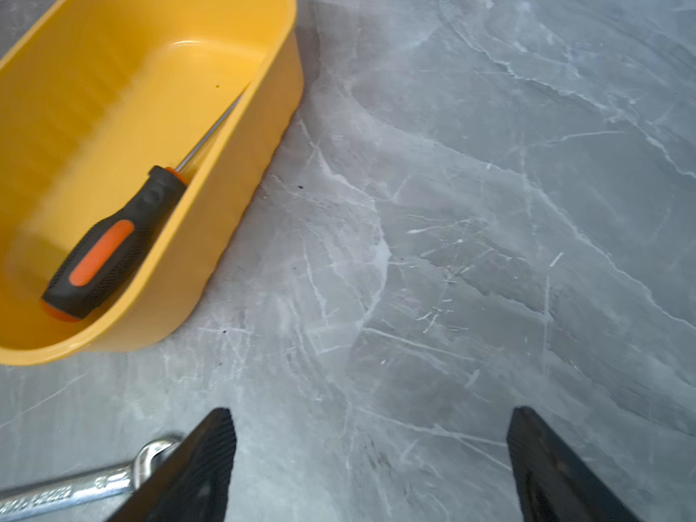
TCP lateral offset to the bright yellow plastic bin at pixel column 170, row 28 (centimetres; use signs: + is left): 16.6
Cam-frame fingertip up/down to face the bright yellow plastic bin: up
lateral move to align with the black-and-orange screwdriver (centimetres; positive means left): 15.2
the bright yellow plastic bin depth along approach from the fingertips (centimetres): 26.0
fingertip plane to the black-and-orange screwdriver (centimetres): 11.0
